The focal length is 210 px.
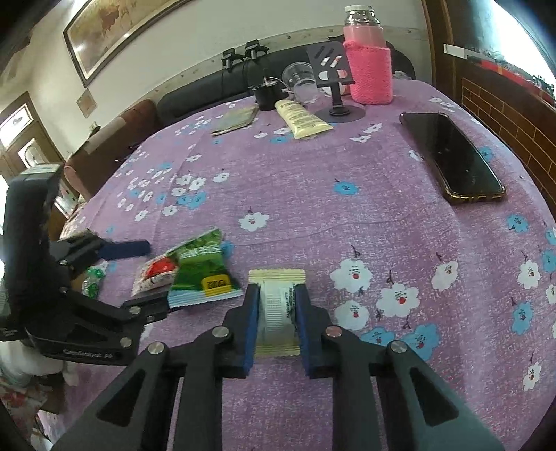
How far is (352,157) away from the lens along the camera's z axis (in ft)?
0.666

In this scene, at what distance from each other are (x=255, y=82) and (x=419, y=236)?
53.70 inches

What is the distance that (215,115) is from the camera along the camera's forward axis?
47.1 centimetres

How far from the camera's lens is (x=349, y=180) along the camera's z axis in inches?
7.22

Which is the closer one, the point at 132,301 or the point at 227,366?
the point at 227,366

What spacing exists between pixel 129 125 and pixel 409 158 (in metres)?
1.780

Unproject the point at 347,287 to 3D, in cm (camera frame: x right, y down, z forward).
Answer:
(4.3, 3.3, 12.4)

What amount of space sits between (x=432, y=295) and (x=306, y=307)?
80 millimetres

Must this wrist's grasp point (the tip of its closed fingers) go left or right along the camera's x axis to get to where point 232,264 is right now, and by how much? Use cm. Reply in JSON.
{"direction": "left", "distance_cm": 3.6}

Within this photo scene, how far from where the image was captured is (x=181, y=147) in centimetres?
39.2

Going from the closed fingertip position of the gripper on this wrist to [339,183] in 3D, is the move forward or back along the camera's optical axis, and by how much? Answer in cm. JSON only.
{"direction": "forward", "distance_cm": 5.6}

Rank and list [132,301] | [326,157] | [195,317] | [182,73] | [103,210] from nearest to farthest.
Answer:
[132,301] → [195,317] → [326,157] → [103,210] → [182,73]

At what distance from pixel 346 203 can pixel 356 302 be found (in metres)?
0.083

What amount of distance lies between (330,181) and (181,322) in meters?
0.176

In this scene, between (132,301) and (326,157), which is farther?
(326,157)

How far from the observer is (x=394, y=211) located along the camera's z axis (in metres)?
0.147

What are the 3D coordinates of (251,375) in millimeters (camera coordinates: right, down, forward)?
(-15, 83, 106)

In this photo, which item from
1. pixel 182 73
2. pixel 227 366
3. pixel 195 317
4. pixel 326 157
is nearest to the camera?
pixel 227 366

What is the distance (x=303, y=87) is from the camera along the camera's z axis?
0.341 m

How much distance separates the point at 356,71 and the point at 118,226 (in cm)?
43.8

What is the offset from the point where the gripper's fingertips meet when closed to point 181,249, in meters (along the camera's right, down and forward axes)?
(-0.077, -0.024, 0.027)

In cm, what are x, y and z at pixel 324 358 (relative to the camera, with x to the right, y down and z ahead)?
(1.7, 4.5, 6.7)

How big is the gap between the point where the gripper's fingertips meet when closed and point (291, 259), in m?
0.030

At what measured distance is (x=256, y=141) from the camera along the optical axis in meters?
0.290

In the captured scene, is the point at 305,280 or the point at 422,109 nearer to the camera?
the point at 305,280

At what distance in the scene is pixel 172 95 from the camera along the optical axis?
1.224m

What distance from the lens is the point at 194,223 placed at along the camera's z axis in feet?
0.690
